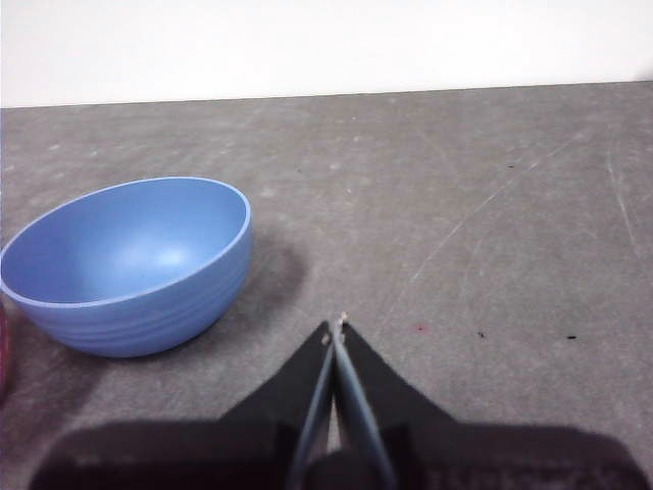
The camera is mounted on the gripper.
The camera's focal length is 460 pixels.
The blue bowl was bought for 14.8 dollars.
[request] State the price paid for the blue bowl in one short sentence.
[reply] The blue bowl cost 14.8 dollars.
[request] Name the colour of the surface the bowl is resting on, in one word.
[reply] Grey
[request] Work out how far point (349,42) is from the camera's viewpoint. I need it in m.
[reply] about 0.717 m
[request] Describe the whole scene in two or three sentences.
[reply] A blue bowl sits on the left of a scuffed grey surface, with a white area behind it. Part of a red object shows at the left edge, and the dark fingers of a gripper reach in from the bottom.
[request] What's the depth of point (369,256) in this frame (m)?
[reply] about 0.366 m
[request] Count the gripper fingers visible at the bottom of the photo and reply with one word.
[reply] Two
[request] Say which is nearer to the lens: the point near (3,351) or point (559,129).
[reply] the point near (3,351)
